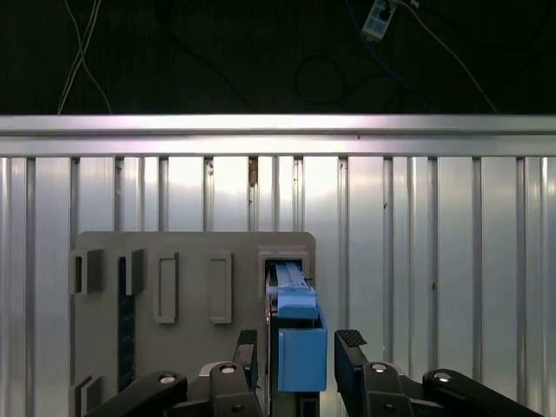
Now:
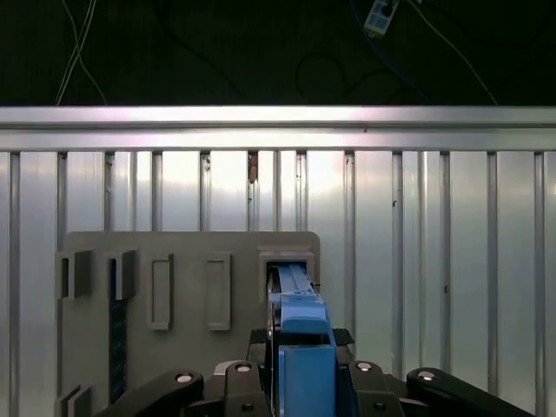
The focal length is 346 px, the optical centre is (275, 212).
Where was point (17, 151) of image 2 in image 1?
[33, 157]
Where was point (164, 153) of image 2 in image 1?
[170, 158]
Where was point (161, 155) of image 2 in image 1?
[167, 161]
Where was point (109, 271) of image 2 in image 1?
[119, 268]
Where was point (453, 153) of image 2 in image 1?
[440, 158]
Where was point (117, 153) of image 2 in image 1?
[126, 158]
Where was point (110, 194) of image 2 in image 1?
[120, 196]
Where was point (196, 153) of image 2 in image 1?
[200, 158]
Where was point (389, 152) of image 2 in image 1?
[380, 158]
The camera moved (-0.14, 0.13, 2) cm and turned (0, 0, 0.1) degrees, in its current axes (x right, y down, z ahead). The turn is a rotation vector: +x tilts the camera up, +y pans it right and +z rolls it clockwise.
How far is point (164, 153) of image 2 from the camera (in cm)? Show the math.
Same point in image 1: (170, 158)
Lens distortion: small
Without the rotation = (170, 158) rotated by (0, 0, -0.1) degrees = (170, 158)
Shift in x = 170 − 164 = 6 px, too small to triangulate
Depth by eye ≈ 28.6 cm
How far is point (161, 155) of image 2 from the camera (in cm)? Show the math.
Same point in image 1: (167, 161)
Lens distortion: small
Without the rotation = (167, 161) rotated by (0, 0, -0.1) degrees = (167, 161)
Shift in x = 167 − 161 = 6 px, too small to triangulate
Depth by eye ≈ 29.0 cm
